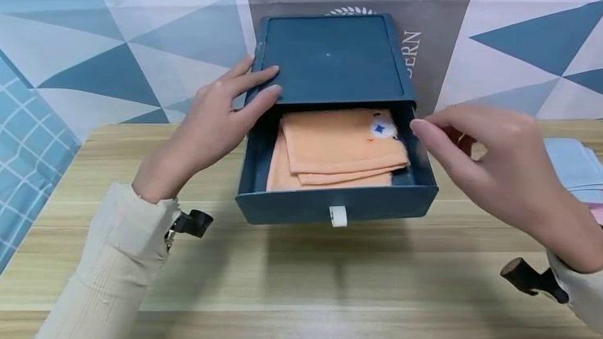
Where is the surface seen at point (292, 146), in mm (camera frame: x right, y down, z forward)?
(-9, -29, 426)

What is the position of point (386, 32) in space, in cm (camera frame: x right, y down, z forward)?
(11.3, -20.2, 48.0)

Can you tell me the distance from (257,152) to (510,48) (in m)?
0.420

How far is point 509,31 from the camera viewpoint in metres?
0.515

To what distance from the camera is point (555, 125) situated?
61.9cm

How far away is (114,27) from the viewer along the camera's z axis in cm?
53.1

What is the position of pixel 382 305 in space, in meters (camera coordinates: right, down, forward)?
(0.099, 0.184, 0.472)

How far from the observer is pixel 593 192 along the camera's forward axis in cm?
53.3

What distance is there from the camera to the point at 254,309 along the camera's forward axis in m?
0.484

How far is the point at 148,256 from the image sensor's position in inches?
13.86

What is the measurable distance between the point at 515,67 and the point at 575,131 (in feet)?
0.551

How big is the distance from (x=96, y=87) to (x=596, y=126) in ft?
2.780

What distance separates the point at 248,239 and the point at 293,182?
183 millimetres

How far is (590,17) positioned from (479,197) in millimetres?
420

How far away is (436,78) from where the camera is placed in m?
0.593

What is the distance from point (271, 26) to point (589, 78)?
1.710 ft

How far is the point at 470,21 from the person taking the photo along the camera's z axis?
20.01 inches

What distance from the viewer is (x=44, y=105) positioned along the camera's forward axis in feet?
2.108
